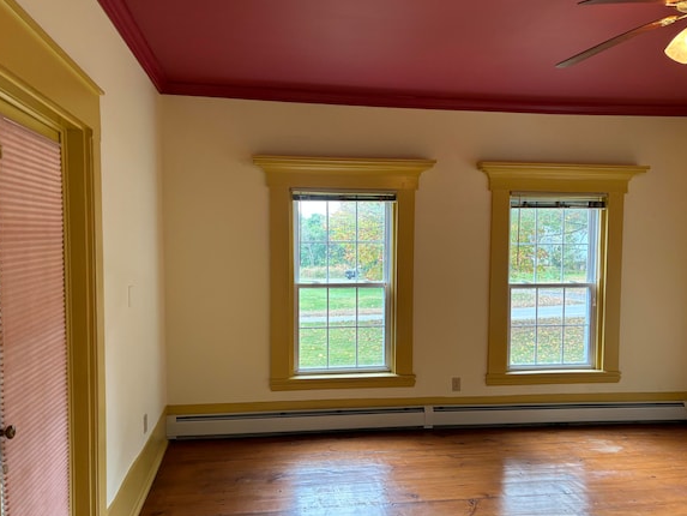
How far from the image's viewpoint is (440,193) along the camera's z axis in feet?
11.3

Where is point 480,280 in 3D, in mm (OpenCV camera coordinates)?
(1133, 185, 3503)

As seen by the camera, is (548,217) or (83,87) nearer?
(83,87)

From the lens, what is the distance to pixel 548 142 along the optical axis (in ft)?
11.5

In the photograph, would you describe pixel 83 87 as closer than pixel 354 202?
Yes

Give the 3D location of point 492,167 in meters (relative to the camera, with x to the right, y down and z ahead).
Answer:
(1.19, -0.72, 3.41)

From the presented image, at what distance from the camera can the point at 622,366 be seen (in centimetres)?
362

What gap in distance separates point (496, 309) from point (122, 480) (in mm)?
2846

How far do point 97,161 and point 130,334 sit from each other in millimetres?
985

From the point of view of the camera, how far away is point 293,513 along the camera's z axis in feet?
7.75

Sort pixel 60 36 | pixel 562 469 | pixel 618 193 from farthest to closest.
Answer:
pixel 618 193 > pixel 562 469 > pixel 60 36

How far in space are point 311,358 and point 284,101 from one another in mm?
2023

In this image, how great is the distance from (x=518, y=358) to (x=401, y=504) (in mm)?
1755

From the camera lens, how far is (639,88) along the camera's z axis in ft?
10.4

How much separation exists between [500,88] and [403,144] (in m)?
0.81

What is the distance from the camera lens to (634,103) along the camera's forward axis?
11.4ft

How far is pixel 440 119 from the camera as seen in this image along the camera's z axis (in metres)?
3.44

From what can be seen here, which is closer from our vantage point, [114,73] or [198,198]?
[114,73]

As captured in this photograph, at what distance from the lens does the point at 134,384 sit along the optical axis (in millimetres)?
2469

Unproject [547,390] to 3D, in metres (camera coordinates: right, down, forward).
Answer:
(1.74, 1.13, 3.58)

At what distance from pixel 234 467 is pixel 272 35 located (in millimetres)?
2721

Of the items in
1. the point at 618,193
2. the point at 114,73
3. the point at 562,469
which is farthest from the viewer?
the point at 618,193

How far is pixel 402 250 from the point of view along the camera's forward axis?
3405 mm
